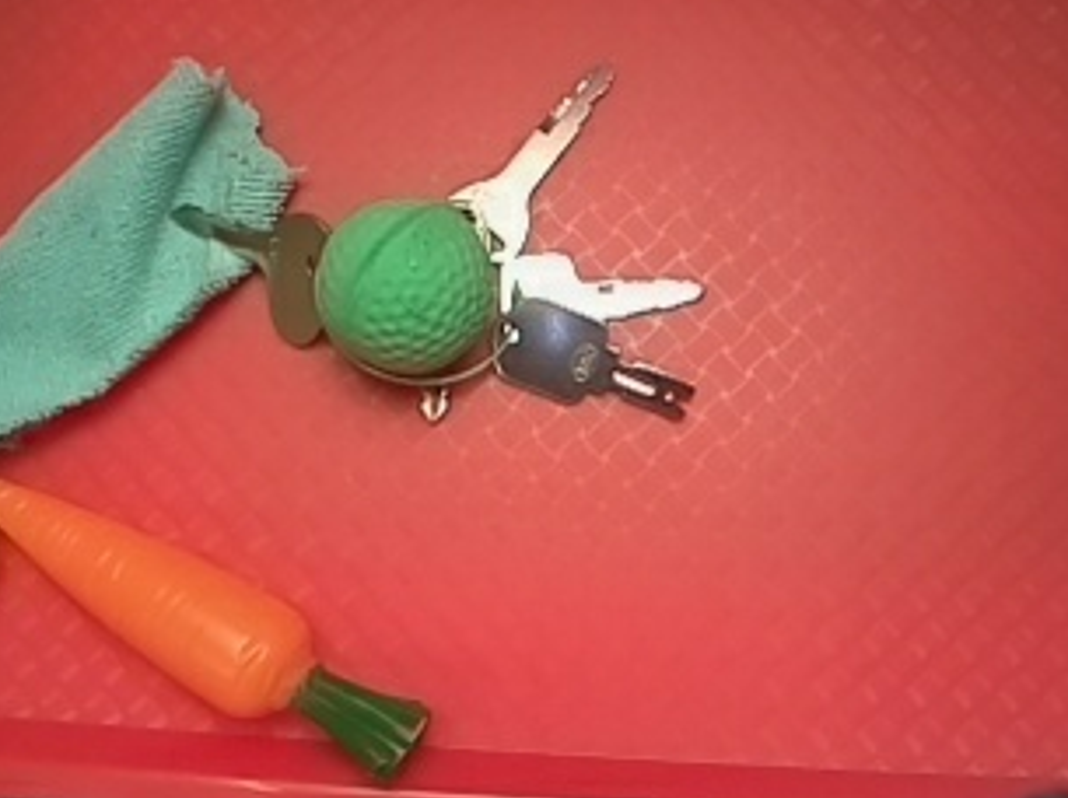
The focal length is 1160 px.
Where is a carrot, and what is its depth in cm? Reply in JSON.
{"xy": [173, 624], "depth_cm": 27.8}
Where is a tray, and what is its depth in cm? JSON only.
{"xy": [964, 645], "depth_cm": 28.7}
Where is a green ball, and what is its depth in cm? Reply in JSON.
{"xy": [404, 292], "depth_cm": 26.0}
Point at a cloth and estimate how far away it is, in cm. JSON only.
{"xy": [50, 299], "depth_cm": 29.8}
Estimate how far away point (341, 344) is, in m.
0.273
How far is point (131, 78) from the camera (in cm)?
31.0
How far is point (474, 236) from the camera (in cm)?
26.9
